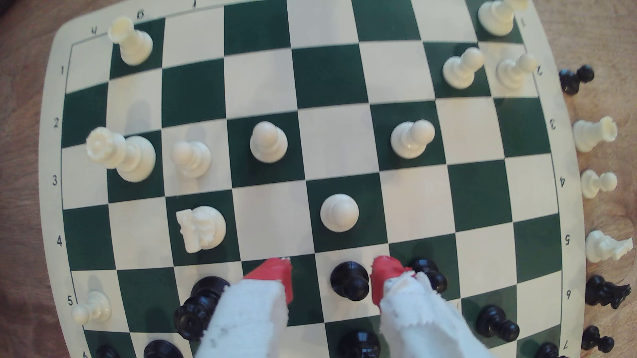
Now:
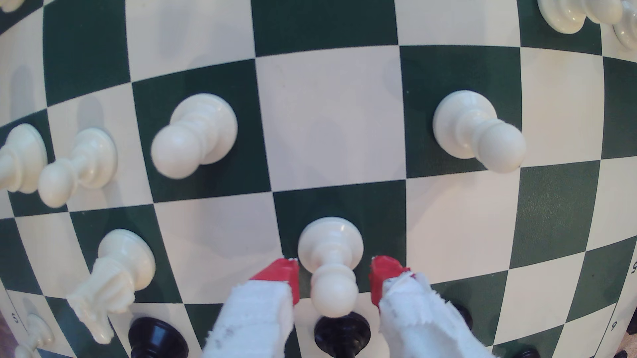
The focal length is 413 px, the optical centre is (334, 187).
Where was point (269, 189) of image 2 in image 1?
[303, 178]
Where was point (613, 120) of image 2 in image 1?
[508, 132]
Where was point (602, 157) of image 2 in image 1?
[505, 157]
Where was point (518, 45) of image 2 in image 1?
[433, 98]
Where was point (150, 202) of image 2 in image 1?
[230, 188]
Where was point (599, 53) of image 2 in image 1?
[489, 95]
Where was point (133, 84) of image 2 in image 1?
[227, 120]
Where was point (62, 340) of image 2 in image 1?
[119, 312]
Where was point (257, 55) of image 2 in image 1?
[298, 108]
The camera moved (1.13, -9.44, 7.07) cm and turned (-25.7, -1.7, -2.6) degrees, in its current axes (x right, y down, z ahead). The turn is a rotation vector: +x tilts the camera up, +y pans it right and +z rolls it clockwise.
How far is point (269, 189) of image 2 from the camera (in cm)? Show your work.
Same point in image 1: (303, 178)
Lens distortion: small
Corrected for the turn = (303, 178) rotated by (25.7, 1.7, 2.6) degrees = (318, -24)
Shift in y = -24 - 189 = -213 px
Pixels from centre = -24 - 187 = -211 px
Depth = (focal length * move down - pixels from centre * move ahead) / shift = (413 * (-9.44) - (-211) * 7.07) / (-213) = (-3898.72 - (-1491.77)) / (-213) = -2406.95 / (-213) = 11.3 cm
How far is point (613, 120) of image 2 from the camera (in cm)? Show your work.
Same point in image 1: (508, 132)
Lens distortion: too large to triangulate
Estimated depth ~ 11.1 cm
